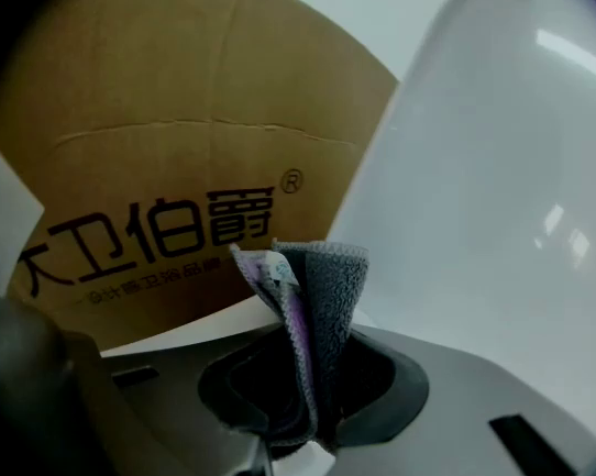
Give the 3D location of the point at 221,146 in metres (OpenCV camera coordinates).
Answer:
(-0.071, -0.083, 0.137)

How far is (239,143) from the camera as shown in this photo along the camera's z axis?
0.14m

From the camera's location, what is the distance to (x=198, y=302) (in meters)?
0.24

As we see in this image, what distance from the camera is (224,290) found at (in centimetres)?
26.0

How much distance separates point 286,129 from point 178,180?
0.12m

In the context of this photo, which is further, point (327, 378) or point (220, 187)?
point (220, 187)

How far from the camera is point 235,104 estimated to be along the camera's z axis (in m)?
0.12

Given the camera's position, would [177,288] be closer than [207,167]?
No

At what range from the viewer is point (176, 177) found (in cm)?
13.0

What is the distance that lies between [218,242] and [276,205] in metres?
0.09

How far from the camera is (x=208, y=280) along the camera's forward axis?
22.8 cm

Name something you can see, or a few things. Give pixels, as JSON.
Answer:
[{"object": "raised lid", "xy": [516, 239]}, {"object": "grey cloth", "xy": [317, 306]}]

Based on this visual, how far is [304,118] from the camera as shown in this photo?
0.514ft

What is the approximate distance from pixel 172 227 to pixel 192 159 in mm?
72

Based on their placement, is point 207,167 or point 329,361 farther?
point 207,167

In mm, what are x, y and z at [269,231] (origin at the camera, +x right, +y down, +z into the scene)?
(-41, -10, 240)

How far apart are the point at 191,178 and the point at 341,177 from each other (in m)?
0.21

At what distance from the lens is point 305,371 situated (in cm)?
7.4
